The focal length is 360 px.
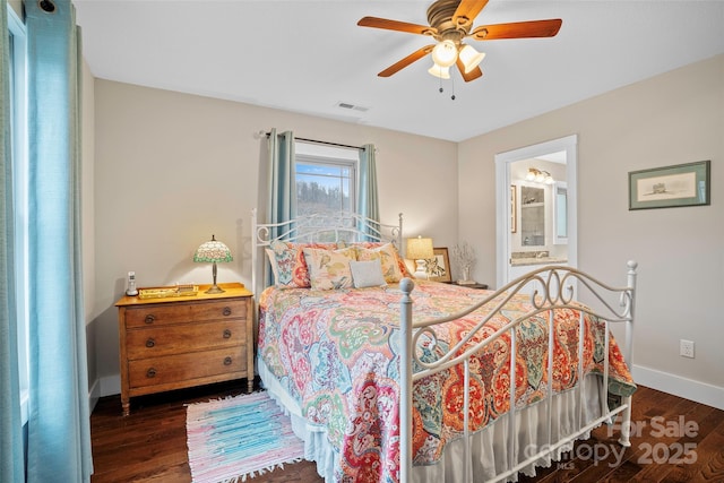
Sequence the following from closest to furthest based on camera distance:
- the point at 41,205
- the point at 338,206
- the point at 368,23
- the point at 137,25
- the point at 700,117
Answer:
the point at 41,205, the point at 368,23, the point at 137,25, the point at 700,117, the point at 338,206

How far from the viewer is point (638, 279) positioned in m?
3.06

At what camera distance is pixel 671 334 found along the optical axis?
2865mm

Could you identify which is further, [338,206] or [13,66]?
[338,206]

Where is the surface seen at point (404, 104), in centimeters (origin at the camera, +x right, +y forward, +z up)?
(41, 348, 134)

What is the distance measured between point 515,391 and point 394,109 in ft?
9.34

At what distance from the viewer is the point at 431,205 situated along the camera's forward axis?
4.64 meters

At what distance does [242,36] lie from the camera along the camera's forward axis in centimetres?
232

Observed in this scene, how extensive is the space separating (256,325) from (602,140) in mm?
3602

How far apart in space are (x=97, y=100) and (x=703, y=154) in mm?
4725

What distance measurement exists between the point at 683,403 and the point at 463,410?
2388 mm

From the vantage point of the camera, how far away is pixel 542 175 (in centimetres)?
537

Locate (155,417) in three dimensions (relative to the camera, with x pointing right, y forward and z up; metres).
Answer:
(-1.45, 2.50, -1.24)

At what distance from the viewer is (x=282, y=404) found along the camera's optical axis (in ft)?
8.07

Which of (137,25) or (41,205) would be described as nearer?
(41,205)

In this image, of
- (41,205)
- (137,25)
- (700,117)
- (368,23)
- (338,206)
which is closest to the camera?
(41,205)

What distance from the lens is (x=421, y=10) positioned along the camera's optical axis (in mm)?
2057

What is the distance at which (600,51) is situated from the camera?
2.50 m

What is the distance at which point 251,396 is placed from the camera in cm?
282

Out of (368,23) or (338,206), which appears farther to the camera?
(338,206)

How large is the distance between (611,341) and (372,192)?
8.45ft

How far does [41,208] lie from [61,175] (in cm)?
16

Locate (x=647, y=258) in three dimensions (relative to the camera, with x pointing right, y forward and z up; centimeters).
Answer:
(240, 300, -14)
